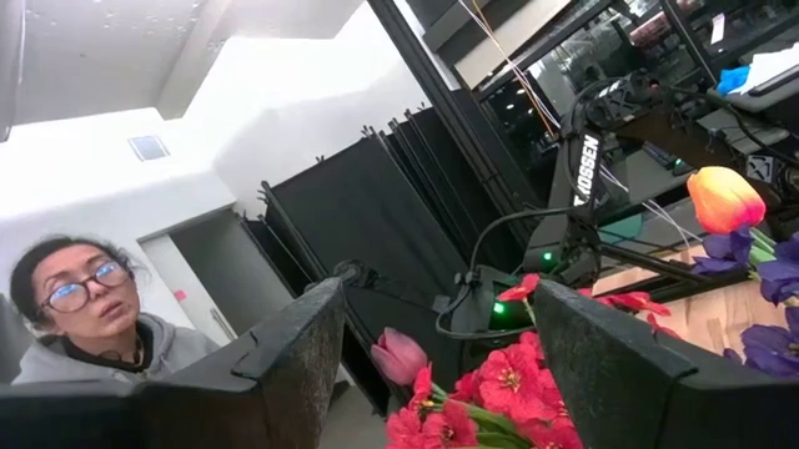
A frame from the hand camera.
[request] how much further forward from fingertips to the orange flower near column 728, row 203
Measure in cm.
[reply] 13.3
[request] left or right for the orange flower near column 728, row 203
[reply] right
